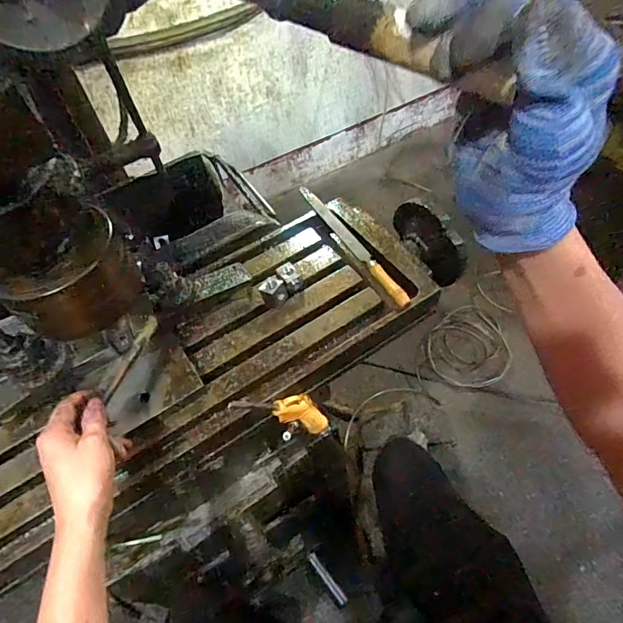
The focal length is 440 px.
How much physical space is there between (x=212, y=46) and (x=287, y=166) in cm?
61.1

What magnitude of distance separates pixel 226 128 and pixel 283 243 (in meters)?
1.244

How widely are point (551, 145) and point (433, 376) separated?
1356 mm

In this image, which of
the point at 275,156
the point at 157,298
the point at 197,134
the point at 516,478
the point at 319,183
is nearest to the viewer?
the point at 157,298

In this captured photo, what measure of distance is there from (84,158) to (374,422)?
1.039 m

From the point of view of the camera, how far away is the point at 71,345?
0.520 metres

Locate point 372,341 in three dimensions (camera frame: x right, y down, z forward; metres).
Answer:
(0.086, 0.042, 0.614)

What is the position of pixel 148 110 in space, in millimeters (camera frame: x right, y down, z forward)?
(-560, -689, 1501)

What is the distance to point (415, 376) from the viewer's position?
147.3 centimetres

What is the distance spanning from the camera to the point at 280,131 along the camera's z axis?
6.037 feet

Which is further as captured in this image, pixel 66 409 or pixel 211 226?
pixel 211 226

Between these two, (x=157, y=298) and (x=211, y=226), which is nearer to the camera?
(x=157, y=298)

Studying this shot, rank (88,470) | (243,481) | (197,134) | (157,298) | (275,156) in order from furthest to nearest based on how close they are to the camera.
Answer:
(275,156) → (197,134) → (243,481) → (157,298) → (88,470)

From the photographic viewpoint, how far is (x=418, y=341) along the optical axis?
150.6 centimetres

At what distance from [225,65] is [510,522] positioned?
1720mm

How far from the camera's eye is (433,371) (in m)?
1.472

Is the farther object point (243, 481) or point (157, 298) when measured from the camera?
point (243, 481)

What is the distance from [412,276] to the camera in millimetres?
604

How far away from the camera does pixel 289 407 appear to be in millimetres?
533

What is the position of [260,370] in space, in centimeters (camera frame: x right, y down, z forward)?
(-6.4, 7.3, 54.2)

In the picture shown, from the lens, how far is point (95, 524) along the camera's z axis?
1.183ft

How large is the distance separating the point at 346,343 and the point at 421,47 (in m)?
0.385

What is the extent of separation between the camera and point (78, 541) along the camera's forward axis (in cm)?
34.8
